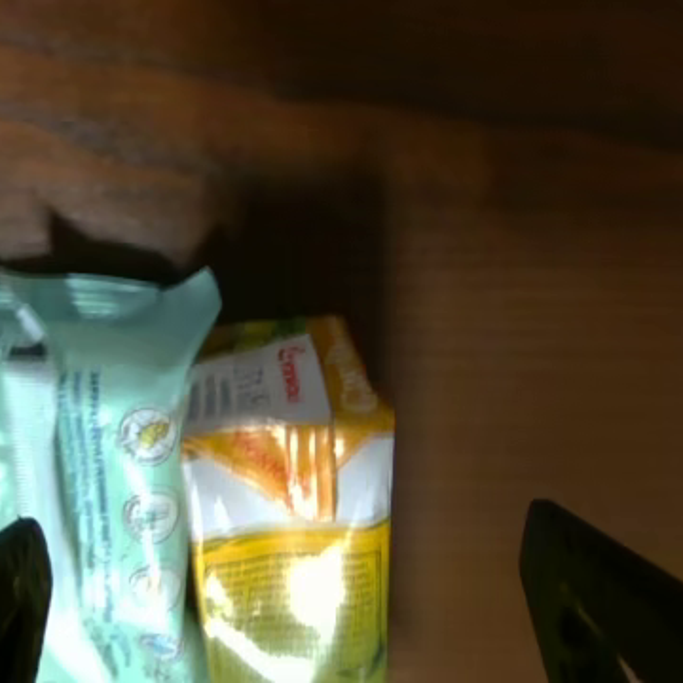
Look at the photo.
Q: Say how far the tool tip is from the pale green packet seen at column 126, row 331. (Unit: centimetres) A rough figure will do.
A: about 6 cm
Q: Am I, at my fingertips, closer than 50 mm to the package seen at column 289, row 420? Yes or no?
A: yes
